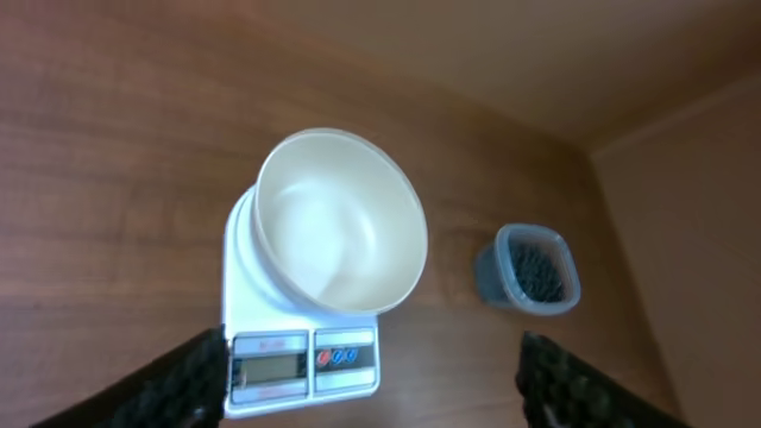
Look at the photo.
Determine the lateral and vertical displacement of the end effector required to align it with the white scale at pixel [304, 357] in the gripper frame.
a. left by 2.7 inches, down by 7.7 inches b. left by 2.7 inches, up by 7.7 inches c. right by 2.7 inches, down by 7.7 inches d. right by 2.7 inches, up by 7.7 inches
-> a
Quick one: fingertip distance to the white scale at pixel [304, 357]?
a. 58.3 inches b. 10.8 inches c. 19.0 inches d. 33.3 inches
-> b
